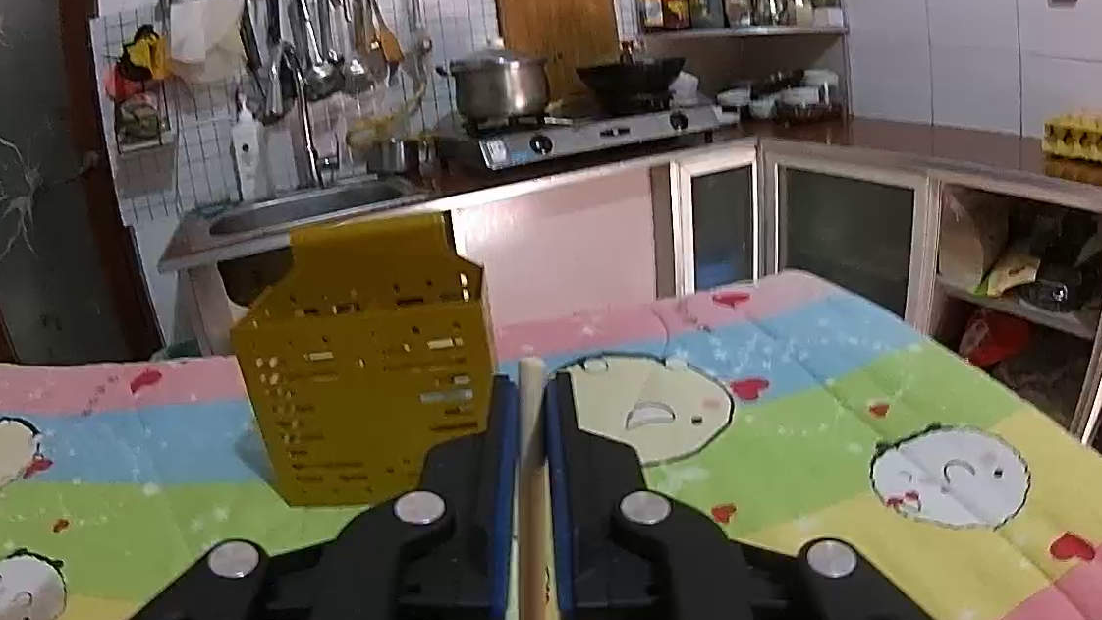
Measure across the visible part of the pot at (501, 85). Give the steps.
Real size ≈ 23.2 cm
Edges: (455, 90), (546, 78)
Size in the image = √((546 − 455)² + (90 − 78)²) = 92 px
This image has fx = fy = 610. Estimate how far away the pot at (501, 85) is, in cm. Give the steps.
Distance = focal length × real size / size in the image = 610 × 23.2 / 92 = 153.8 cm
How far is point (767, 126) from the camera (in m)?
1.791
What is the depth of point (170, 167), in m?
1.476
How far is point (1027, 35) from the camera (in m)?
1.220
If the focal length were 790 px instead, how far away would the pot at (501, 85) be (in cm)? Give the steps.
Distance = focal length × real size / size in the image = 790 × 23.2 / 92 = 199.2 cm
